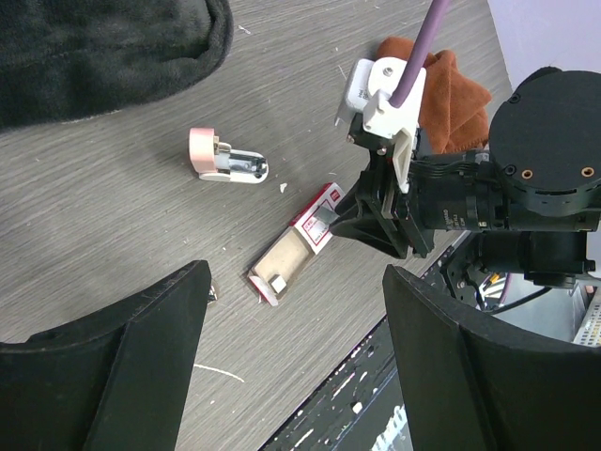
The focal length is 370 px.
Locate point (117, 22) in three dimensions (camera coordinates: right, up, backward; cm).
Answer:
(-10.0, 11.2, -20.0)

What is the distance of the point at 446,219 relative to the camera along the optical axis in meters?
0.256

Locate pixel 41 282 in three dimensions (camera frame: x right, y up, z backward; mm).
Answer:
(-170, -36, -240)

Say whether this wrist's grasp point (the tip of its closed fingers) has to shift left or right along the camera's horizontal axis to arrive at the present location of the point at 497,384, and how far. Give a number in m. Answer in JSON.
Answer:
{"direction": "right", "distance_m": 0.037}

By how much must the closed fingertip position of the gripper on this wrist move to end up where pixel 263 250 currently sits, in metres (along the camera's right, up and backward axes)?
(-0.032, -0.005, -0.189)

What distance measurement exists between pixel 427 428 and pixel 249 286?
0.243m

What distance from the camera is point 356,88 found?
21.1 cm

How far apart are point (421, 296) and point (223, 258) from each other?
0.232m

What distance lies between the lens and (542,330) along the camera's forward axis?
26.16 inches

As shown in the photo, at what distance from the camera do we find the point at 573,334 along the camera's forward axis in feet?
2.445

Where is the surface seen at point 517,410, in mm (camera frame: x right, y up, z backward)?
(37, -31, -61)

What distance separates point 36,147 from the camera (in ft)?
0.789

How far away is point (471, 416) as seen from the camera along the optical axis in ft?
0.245

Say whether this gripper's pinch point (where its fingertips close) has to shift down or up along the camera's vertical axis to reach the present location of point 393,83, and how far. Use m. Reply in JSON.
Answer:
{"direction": "up", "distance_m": 0.099}

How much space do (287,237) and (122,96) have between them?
183mm

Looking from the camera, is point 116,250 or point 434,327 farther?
point 116,250

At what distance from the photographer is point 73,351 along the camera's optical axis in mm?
60

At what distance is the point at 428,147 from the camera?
11.02 inches

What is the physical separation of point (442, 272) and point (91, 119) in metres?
0.434

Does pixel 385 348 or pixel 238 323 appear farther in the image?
pixel 385 348

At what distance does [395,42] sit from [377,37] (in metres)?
0.037

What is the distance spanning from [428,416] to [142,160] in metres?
0.259

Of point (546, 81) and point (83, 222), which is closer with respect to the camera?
point (546, 81)

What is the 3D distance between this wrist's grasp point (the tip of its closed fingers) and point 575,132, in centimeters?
13.5

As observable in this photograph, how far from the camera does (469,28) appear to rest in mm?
559

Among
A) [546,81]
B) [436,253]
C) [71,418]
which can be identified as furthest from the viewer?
[436,253]

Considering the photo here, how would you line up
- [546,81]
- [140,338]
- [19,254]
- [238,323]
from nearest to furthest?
[140,338] < [546,81] < [19,254] < [238,323]
